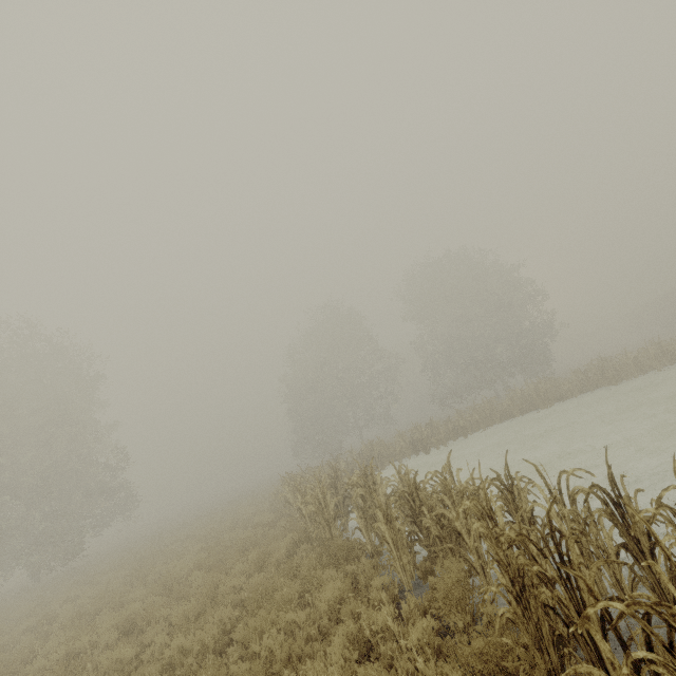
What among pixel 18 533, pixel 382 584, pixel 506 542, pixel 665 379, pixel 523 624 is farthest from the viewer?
pixel 18 533

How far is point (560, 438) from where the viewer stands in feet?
48.4

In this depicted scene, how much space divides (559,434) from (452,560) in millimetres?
12963

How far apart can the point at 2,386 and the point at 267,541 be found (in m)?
25.1

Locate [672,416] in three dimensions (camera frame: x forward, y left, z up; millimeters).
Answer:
(12156, -12023, -2830)

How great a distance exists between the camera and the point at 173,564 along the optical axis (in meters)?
12.1

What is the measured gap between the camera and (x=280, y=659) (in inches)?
187

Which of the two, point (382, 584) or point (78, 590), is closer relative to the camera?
point (382, 584)

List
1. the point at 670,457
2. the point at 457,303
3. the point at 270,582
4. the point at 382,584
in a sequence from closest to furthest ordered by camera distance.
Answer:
the point at 382,584, the point at 270,582, the point at 670,457, the point at 457,303

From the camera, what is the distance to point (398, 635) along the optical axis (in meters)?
4.50

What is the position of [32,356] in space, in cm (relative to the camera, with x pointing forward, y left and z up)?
(2567, 2323, -140)

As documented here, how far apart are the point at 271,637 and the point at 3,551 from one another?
26.3m

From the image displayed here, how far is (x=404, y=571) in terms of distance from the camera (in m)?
6.11

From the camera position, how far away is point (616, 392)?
19.9 m

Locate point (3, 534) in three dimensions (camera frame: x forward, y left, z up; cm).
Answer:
(2070, 2048, -1207)

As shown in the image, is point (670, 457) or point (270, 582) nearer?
point (270, 582)

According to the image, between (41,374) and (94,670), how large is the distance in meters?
24.6

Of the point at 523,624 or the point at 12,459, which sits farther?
the point at 12,459
